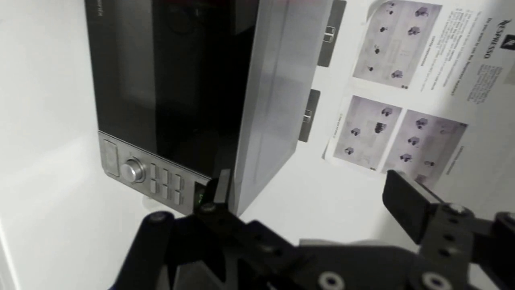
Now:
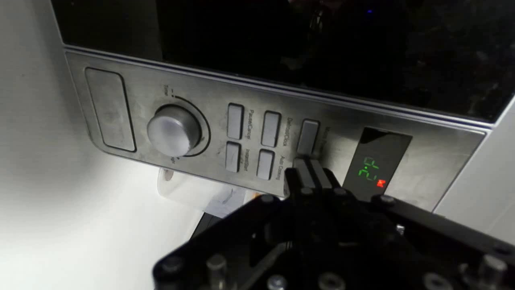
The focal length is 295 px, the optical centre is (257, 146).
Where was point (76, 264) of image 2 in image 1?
[77, 233]
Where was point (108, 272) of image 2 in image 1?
[96, 247]
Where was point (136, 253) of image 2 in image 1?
[119, 243]
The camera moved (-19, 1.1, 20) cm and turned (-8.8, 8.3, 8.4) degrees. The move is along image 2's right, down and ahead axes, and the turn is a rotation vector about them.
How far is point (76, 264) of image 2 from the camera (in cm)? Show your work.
Match in image 1: (77, 233)
Lens distortion: small
Without the rotation = (77, 233) rotated by (8.8, -8.3, -8.4) degrees = (35, 222)
Parallax in y = 222 - 264 = -42 px
Pixels from centre = 222 - 146 = 76 px
Depth = (focal length * move down - pixels from centre * move ahead) / parallax = (295 * 1.1 - 76 * 20) / (-42) = (324.5 - 1520) / (-42) = -1195.5 / (-42) = 28.5 cm
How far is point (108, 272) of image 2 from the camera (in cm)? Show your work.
Match in image 1: (96, 247)
Lens distortion: small
Without the rotation = (96, 247) rotated by (8.8, -8.3, -8.4) degrees = (60, 231)
Parallax in x = 60 - 108 = -48 px
Pixels from centre = 60 - 257 = -197 px
Depth = (focal length * move right - pixels from centre * move ahead) / parallax = (295 * (-19) - (-197) * 20) / (-48) = (-5605 - (-3940)) / (-48) = -1665 / (-48) = 34.7 cm
